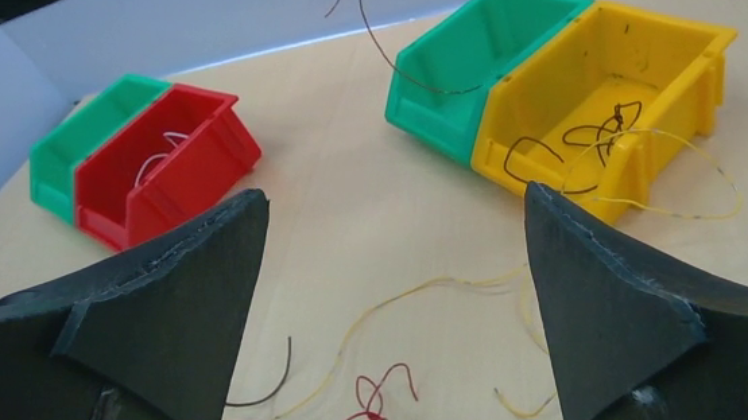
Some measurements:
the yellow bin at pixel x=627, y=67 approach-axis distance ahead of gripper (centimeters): 26.5
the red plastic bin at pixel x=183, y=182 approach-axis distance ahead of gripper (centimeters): 21.0
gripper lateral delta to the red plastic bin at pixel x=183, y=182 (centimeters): left 21.3
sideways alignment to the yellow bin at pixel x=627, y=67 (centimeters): right 19.8
